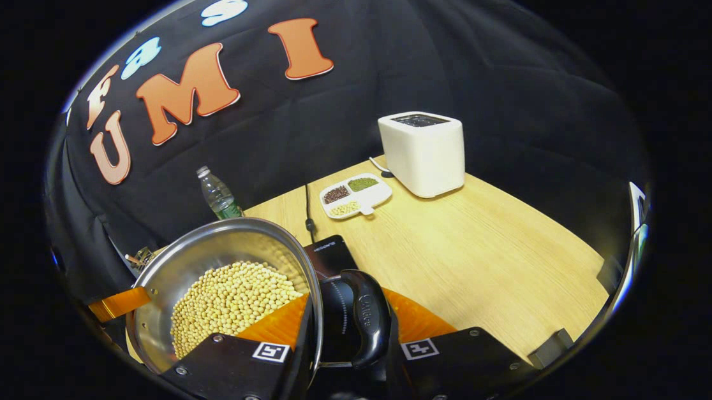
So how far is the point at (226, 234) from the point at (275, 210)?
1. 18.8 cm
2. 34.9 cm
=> 2
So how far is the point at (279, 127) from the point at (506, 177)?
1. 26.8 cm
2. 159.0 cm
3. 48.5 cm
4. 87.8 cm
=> 4
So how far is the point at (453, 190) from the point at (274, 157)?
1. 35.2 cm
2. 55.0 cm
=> 2
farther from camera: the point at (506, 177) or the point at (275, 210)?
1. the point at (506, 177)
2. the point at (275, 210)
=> 1
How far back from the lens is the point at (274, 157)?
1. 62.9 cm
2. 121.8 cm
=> 1
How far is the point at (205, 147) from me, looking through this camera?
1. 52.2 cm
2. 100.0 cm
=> 1
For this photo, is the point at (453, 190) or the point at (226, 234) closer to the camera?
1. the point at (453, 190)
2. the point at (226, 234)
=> 2
